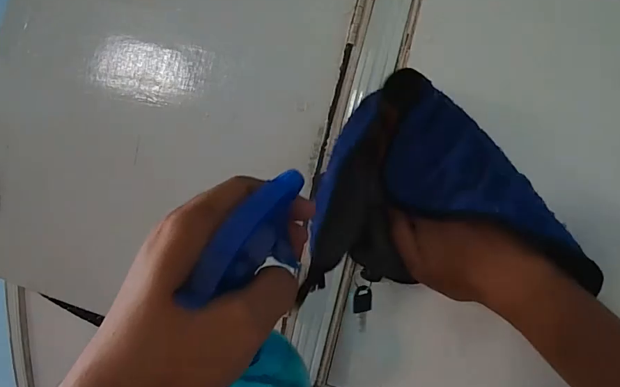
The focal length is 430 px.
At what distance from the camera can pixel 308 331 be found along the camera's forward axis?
382 millimetres

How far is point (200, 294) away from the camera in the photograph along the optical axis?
0.562ft

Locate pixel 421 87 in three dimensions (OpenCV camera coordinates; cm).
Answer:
(8.3, -8.3, 31.7)

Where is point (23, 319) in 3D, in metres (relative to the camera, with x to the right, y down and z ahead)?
(-0.434, 0.170, 0.518)

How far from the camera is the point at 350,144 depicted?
1.023ft

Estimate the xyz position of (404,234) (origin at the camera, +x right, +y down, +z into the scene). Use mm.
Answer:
(73, 31, 324)

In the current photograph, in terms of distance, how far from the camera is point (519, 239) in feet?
0.879

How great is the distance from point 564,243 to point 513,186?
2.20 inches

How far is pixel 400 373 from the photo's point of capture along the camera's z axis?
1.182 ft

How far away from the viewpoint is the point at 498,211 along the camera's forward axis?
26.9cm

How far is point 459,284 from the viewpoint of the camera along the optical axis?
299mm

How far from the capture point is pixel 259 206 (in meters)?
0.202

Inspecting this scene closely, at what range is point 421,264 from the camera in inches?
12.44
